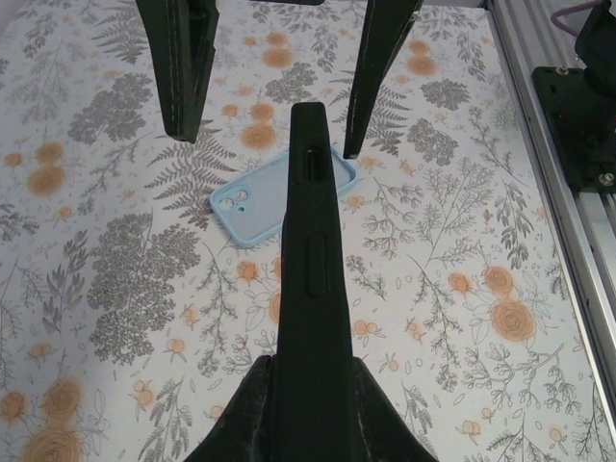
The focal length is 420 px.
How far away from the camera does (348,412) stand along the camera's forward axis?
6.5cm

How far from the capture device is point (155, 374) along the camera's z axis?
0.35 m

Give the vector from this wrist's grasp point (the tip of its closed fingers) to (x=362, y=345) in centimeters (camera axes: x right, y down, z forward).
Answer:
(4.8, 6.6, 27.3)

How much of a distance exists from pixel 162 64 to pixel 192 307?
0.27 meters

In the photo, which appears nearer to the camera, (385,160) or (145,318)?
(145,318)

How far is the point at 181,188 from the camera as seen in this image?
0.45m

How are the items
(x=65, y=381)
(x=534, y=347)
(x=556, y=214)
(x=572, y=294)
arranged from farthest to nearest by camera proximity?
(x=556, y=214) → (x=572, y=294) → (x=534, y=347) → (x=65, y=381)

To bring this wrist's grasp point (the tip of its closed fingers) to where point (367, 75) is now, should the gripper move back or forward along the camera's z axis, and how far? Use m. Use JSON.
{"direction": "forward", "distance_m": 0.047}

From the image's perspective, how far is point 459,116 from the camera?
51.9 centimetres

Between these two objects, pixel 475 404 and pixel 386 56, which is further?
pixel 475 404

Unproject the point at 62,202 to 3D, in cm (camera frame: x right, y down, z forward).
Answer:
(-26.1, -3.0, 43.5)

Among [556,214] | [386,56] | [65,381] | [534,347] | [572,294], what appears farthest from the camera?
[556,214]

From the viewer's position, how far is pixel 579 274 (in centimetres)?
41.1

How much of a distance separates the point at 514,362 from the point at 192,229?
0.33m

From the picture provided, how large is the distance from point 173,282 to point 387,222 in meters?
0.22

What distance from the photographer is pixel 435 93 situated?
0.54m

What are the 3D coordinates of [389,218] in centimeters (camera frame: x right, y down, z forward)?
(8.5, -1.4, 43.9)

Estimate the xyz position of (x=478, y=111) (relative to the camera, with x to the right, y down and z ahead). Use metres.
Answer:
(0.215, -0.151, 0.525)

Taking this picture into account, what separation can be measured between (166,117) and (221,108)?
0.38 metres

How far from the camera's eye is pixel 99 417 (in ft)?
1.08

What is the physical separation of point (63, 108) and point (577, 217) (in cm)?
60.9

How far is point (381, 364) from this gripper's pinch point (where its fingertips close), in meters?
0.28

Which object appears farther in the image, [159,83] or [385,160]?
[385,160]

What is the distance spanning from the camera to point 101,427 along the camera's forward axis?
12.84 inches

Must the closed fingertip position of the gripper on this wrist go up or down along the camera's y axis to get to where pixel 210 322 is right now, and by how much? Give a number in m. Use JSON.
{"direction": "down", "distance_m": 0.049}

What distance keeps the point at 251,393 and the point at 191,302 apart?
32.7 cm

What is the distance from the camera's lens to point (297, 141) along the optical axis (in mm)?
124
